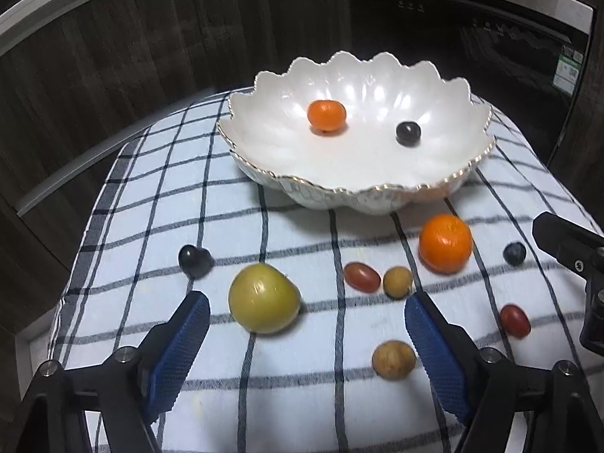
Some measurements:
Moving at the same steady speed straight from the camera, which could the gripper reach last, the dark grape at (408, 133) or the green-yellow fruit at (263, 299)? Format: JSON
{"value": "the dark grape"}

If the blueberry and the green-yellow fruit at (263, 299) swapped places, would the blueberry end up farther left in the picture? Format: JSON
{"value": "yes"}

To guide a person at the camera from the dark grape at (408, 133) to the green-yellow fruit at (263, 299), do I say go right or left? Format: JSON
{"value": "left"}

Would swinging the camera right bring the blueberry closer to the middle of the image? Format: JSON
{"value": "yes"}

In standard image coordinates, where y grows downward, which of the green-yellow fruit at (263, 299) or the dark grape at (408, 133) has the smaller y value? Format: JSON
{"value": "the dark grape"}

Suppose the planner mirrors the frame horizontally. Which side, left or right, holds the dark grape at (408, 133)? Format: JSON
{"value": "left"}

